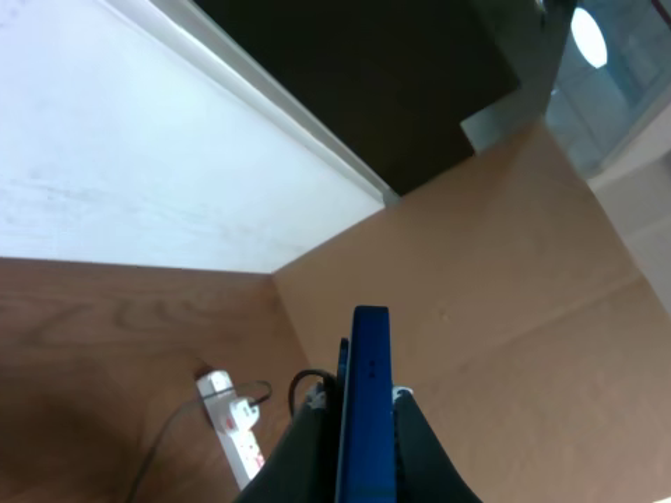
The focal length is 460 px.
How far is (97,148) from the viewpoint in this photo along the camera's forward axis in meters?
0.460

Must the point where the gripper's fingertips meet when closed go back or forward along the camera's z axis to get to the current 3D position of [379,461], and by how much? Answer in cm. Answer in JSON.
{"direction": "back", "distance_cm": 3.2}

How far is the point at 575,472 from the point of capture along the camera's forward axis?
890 mm

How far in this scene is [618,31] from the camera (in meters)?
2.867

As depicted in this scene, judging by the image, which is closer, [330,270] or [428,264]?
[428,264]

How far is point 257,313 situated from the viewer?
1.048 metres

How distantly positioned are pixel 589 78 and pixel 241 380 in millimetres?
3296

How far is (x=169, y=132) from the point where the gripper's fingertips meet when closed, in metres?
0.456

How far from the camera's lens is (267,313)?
1092mm

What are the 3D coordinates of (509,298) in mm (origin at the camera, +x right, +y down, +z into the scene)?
(378, 102, 963)

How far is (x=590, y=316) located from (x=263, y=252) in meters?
0.704

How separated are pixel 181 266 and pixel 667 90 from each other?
195.6 centimetres

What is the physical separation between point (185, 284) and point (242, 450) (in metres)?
0.319

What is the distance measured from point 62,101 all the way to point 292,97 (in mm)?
277

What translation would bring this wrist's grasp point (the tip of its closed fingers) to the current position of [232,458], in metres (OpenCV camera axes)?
(-0.166, 0.294, 0.630)

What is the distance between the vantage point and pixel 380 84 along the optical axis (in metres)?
0.712

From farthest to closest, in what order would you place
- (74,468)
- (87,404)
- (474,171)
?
(474,171), (87,404), (74,468)

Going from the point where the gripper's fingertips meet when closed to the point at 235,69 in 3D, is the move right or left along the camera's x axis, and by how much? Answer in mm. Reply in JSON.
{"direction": "left", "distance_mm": 104}

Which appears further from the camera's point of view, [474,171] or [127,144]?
[474,171]

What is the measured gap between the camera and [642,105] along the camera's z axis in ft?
6.799

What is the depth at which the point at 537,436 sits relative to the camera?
92.3cm

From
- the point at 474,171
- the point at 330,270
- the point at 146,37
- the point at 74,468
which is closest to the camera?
the point at 146,37

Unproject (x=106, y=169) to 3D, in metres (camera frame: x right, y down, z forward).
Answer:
(-0.243, -0.087, 0.498)

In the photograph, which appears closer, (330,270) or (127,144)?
(127,144)

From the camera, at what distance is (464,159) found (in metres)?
1.063

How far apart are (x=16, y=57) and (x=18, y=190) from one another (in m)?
0.176

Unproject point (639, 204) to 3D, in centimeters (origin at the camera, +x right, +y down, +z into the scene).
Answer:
(208.4, -32.2, 296.6)
